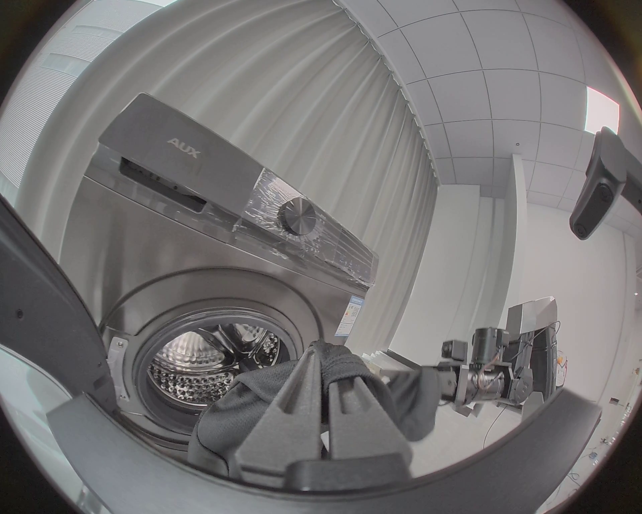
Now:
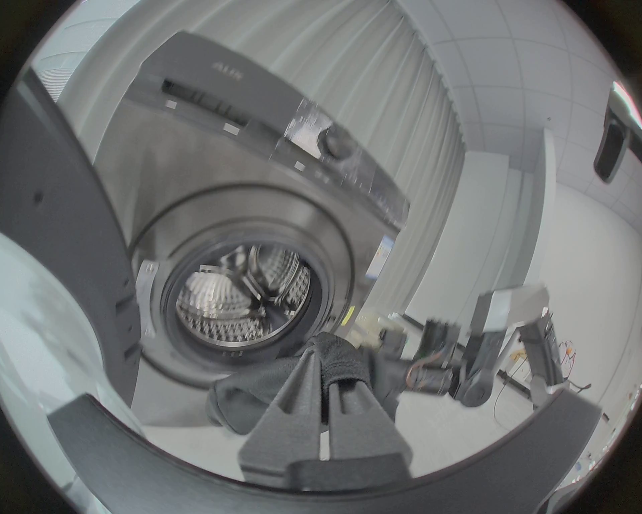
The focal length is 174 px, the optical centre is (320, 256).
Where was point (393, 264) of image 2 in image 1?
[371, 304]
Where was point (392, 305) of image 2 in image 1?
[374, 344]
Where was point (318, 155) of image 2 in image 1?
[278, 231]
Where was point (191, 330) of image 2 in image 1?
[163, 391]
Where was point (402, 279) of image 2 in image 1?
[382, 318]
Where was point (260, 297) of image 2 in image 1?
[233, 351]
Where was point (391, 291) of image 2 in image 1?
[371, 330]
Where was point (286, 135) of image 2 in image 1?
[244, 215]
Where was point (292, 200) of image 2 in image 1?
[253, 279]
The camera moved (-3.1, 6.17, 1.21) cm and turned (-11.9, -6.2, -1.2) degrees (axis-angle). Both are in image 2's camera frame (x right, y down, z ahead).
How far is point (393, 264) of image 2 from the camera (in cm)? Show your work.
Same point in image 1: (371, 304)
Lens distortion: small
With the camera's turn undone = (371, 304) rotated by (11.9, 6.2, 1.2) degrees = (389, 269)
Parallax in y = 269 - 264 = 5 px, too small to triangulate
Estimated depth ≈ 155.5 cm
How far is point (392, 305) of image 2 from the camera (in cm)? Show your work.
Same point in image 1: (374, 344)
Lens distortion: too large to triangulate
Estimated depth ≈ 193.4 cm
